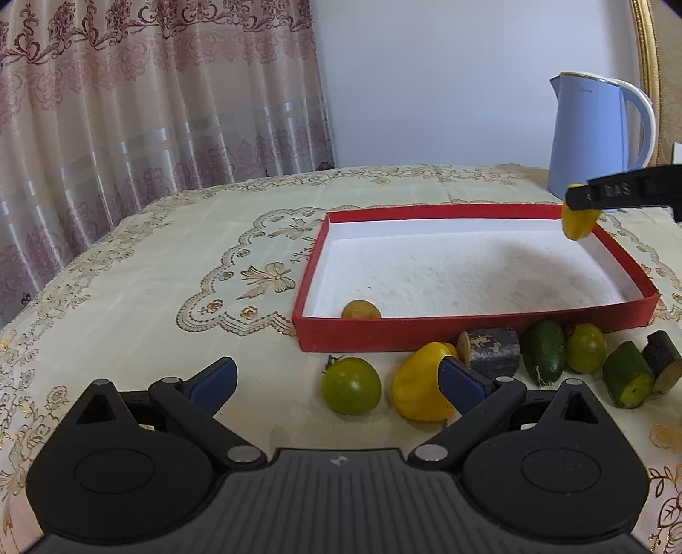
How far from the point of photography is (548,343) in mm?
170

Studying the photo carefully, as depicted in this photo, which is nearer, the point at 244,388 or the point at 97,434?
the point at 97,434

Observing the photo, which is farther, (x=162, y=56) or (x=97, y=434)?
(x=162, y=56)

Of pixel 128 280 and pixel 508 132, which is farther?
pixel 508 132

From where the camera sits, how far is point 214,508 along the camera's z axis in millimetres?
44

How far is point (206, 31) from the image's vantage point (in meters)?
0.715

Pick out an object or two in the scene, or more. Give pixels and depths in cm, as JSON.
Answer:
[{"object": "yellow fruit", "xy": [419, 383], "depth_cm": 16.1}, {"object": "red box", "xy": [440, 330], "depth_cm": 19.9}, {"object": "green avocado", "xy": [545, 356], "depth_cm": 16.7}, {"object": "dark block", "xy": [494, 351], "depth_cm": 17.0}, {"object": "green tomato", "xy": [351, 385], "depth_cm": 17.1}]

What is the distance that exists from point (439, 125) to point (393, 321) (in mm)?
1166

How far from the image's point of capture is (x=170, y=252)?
0.422 m

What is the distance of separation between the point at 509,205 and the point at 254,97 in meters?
1.028

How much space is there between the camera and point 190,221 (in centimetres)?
51.8

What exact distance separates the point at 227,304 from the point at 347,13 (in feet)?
4.300

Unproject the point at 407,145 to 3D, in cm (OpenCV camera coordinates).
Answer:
(28.3, -56.5, 120.2)

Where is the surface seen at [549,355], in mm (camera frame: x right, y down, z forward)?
(133, 46, 166)

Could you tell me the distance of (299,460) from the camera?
0.196ft

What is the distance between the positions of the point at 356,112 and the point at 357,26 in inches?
15.40

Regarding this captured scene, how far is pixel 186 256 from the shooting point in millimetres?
400

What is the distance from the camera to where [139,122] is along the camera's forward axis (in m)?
0.716
